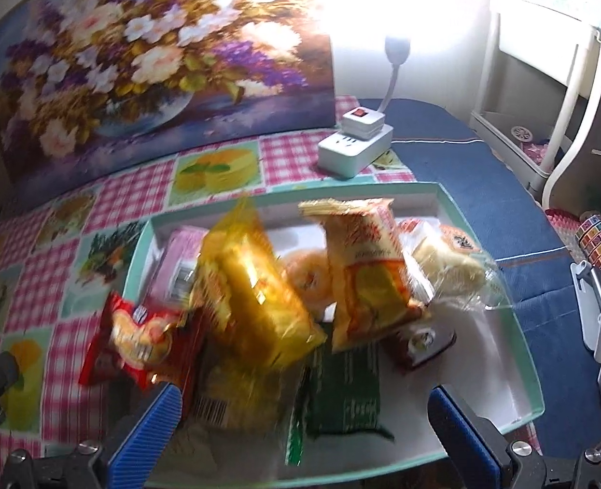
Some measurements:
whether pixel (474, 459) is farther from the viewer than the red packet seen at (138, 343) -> Nope
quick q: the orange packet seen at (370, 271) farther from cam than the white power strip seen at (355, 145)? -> Nope
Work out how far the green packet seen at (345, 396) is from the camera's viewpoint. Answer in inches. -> I'd say 6.0 in.
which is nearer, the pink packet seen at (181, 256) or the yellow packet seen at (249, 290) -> Looks like the yellow packet.
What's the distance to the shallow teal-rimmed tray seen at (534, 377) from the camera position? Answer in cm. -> Roughly 14.3 cm from the viewpoint.
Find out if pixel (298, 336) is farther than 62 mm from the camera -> Yep
